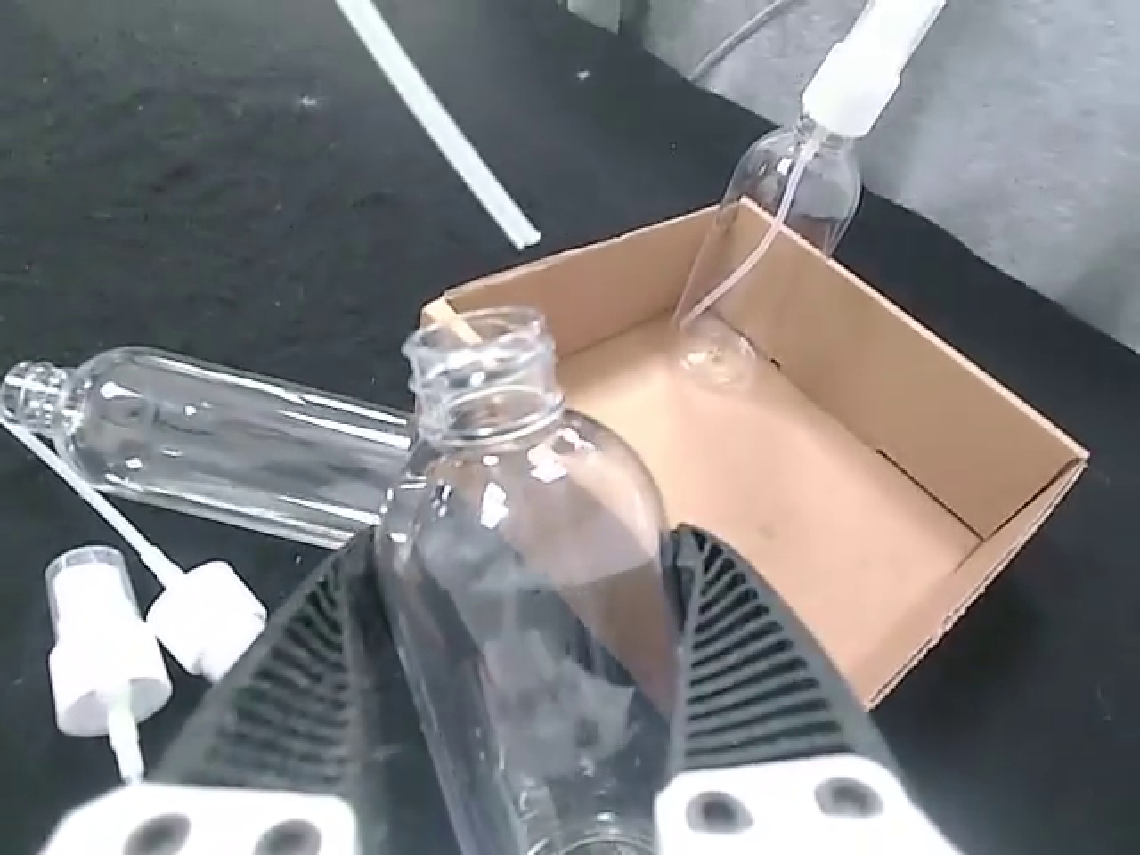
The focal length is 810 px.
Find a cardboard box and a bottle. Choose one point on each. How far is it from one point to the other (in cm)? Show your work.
Cardboard box: at (877, 476), depth ≈ 30.7 cm
Bottle: at (521, 535), depth ≈ 11.2 cm
Gap in the image plane ≈ 12.5 cm
Depth gap = 30.7 − 11.2 = 19.5 cm
Distance = √(gap in the image plane² + depth gap²) = √(12.5² + 19.5²) = 23.2 cm
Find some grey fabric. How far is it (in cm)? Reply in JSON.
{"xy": [1007, 134], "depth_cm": 42.4}
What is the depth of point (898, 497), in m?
0.301
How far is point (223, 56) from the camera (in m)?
0.416
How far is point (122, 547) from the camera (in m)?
0.220
